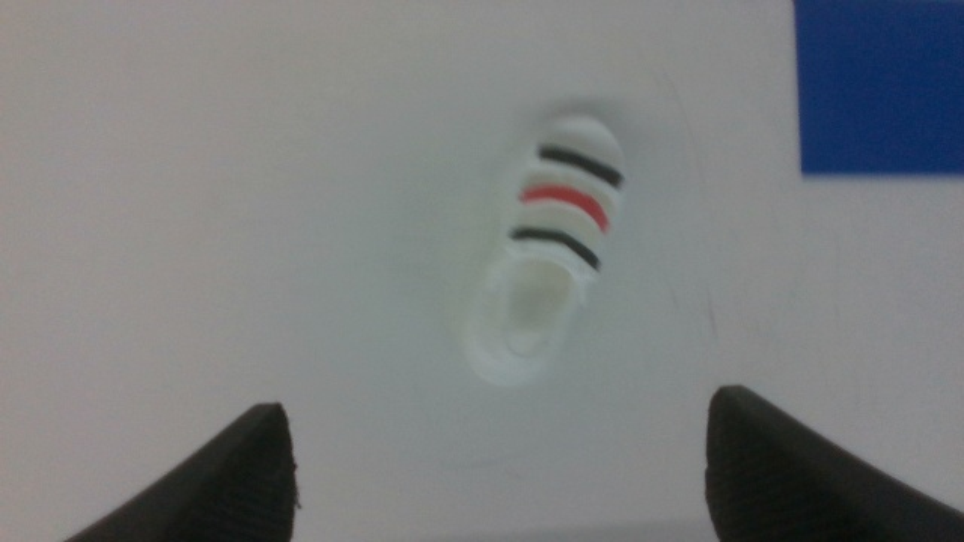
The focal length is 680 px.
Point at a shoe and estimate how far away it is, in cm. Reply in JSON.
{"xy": [544, 247], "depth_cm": 30.6}
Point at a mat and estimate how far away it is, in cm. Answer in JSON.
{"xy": [883, 83], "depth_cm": 34.0}
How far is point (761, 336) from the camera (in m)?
0.331
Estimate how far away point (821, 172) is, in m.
0.335
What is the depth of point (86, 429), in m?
0.305
